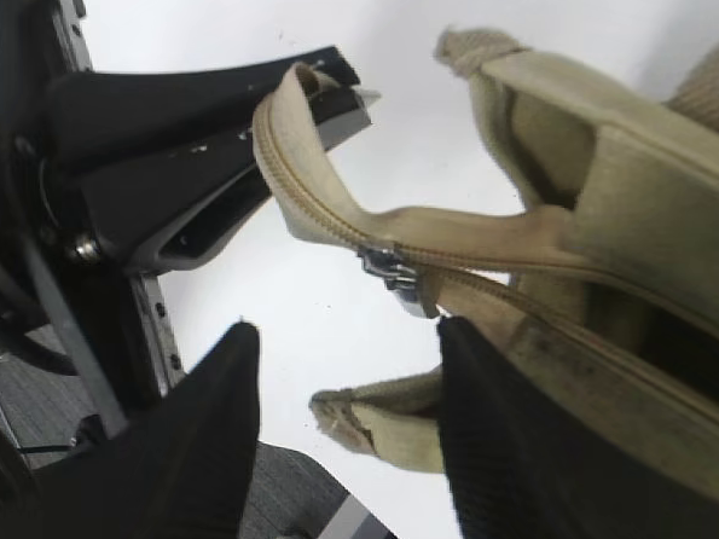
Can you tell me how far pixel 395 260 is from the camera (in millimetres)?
121

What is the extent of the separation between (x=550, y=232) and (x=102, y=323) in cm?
11.9

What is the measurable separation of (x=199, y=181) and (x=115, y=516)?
10.4 centimetres

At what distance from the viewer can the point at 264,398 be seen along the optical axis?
1.415 ft

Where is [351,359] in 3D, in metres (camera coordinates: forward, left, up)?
(0.383, 0.005, -0.058)

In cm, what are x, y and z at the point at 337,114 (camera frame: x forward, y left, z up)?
(14.7, 0.5, 3.9)

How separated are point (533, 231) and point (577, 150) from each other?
0.81 inches

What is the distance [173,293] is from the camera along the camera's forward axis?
0.468m

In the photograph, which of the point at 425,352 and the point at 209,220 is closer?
the point at 209,220

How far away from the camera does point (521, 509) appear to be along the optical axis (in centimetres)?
7.1

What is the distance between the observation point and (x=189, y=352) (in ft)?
1.538

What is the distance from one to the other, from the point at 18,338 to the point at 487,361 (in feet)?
0.447

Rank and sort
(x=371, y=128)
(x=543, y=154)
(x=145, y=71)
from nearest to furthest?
(x=543, y=154) < (x=371, y=128) < (x=145, y=71)

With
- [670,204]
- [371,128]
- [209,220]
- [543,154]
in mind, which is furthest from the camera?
[371,128]

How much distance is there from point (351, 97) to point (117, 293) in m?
0.085

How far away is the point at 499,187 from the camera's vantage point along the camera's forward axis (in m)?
0.312

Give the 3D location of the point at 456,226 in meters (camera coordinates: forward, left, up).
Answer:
(0.127, -0.021, 0.009)

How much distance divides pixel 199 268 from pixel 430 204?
19.9 centimetres

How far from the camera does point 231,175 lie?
15.1 centimetres

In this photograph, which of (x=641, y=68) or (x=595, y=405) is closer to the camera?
(x=595, y=405)

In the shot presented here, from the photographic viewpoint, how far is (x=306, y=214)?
123 millimetres

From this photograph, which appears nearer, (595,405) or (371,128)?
(595,405)

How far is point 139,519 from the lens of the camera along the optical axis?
0.202 feet
